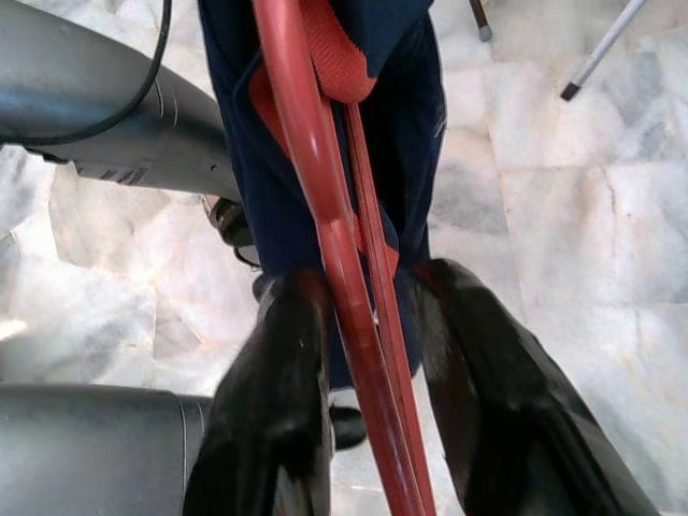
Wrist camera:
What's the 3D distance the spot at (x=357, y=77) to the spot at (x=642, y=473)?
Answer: roughly 78.8 cm
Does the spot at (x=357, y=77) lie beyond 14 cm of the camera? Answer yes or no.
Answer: no
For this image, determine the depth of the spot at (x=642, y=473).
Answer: I'd estimate 63.5 cm.
